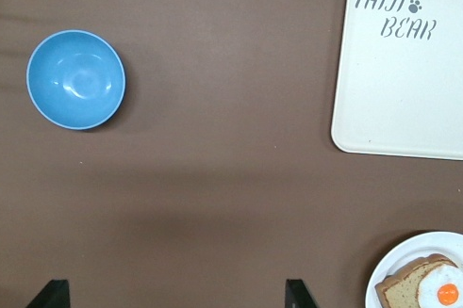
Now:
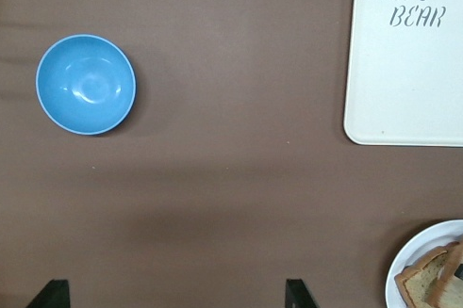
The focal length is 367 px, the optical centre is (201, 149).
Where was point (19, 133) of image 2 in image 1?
[8, 125]
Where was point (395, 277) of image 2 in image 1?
[376, 286]
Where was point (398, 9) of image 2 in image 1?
[389, 20]
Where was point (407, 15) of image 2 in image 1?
[398, 26]
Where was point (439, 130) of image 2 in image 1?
[426, 142]
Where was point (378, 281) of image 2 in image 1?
[359, 289]
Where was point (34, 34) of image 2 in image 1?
[28, 27]
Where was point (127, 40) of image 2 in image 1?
[120, 38]
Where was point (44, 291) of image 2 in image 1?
on the gripper
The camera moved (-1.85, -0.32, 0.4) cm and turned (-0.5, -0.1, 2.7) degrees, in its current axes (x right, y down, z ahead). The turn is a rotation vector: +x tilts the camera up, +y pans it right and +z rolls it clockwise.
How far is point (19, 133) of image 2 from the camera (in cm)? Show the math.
In image 1: (8, 125)
Lens distortion: small
Without the rotation = (8, 125) rotated by (0.5, 0.1, -2.7) degrees = (8, 131)
Disparity in x = 8 - 19 = -11 px
Pixels from centre = 8 - 201 = -193 px
Depth = (focal length * move right - pixels from centre * move ahead) / disparity = (367 * (-1.85) - (-193) * 0.4) / (-11) = (-678.95 - (-77.2)) / (-11) = -601.75 / (-11) = 54.7 cm
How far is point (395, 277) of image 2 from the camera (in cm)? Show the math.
In image 1: (376, 286)
Lens distortion: small
Without the rotation = (376, 286) rotated by (0.5, 0.1, -2.7) degrees = (382, 274)
Disparity in x = 382 - 395 = -13 px
Pixels from centre = 382 - 201 = 181 px
Depth = (focal length * move right - pixels from centre * move ahead) / disparity = (367 * (-1.85) - 181 * 0.4) / (-13) = (-678.95 - 72.4) / (-13) = -751.35 / (-13) = 57.8 cm
